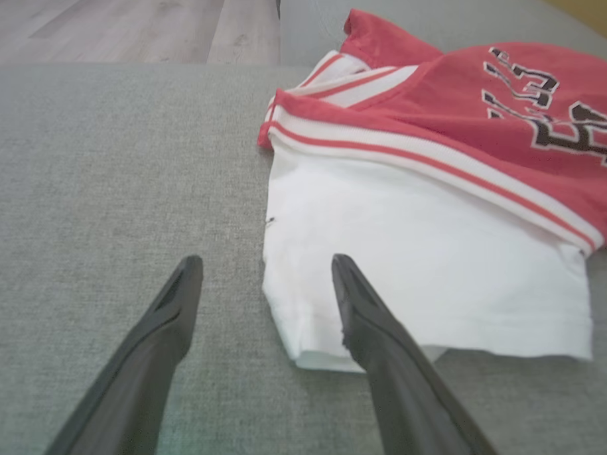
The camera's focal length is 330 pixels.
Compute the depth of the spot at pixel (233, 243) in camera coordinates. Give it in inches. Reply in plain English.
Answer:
The spot at pixel (233, 243) has a depth from the camera of 5.4 inches.
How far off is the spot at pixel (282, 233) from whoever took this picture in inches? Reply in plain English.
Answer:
The camera sees the spot at pixel (282, 233) at a depth of 5.4 inches.
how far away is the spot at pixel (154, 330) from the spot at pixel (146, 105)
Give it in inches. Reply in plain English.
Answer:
The spot at pixel (154, 330) lies at a distance from the spot at pixel (146, 105) of about 7.5 inches.
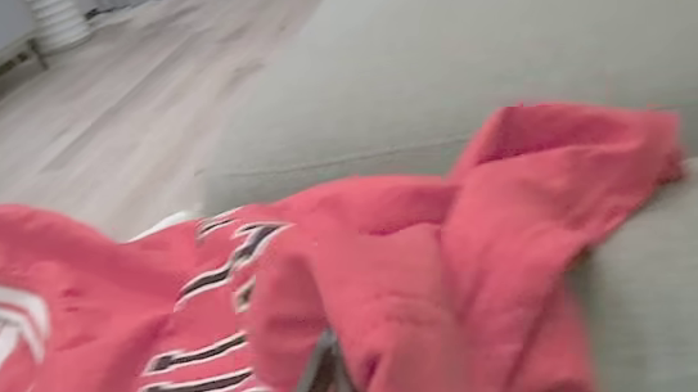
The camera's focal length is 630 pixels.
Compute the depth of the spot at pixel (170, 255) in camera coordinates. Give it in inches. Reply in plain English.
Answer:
The spot at pixel (170, 255) has a depth from the camera of 11.1 inches.
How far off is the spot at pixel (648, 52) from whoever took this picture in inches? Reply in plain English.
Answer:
The camera sees the spot at pixel (648, 52) at a depth of 17.3 inches.
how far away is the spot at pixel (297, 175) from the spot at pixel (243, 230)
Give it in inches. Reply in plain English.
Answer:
The spot at pixel (297, 175) lies at a distance from the spot at pixel (243, 230) of about 9.3 inches.
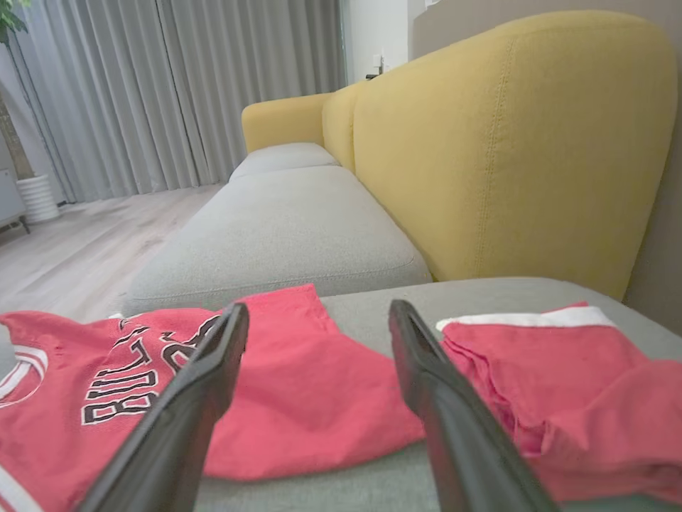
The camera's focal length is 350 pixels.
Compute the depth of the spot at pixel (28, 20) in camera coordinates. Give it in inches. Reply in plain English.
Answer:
The spot at pixel (28, 20) has a depth from the camera of 109.7 inches.
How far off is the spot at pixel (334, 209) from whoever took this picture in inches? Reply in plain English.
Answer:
The camera sees the spot at pixel (334, 209) at a depth of 33.3 inches.
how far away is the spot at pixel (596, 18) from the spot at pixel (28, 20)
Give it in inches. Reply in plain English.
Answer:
The spot at pixel (596, 18) lies at a distance from the spot at pixel (28, 20) of about 161.6 inches.
